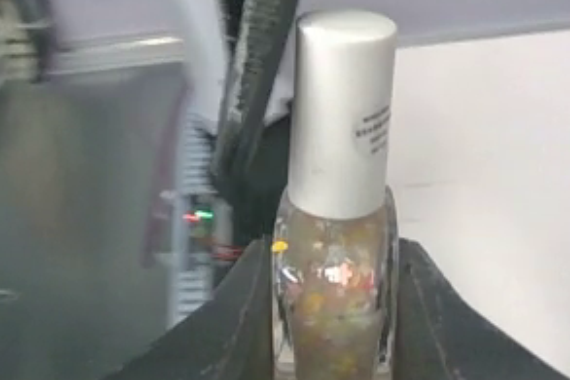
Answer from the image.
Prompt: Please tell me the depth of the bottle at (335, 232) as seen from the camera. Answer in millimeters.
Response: 118 millimeters.

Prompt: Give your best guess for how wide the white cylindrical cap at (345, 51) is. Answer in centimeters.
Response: 1.5 centimeters.

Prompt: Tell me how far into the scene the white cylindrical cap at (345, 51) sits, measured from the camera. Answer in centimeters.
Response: 11.0 centimeters.

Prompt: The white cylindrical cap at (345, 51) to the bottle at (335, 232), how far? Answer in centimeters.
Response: 2.8 centimeters.

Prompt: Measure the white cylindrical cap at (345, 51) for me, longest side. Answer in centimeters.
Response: 3.2 centimeters.

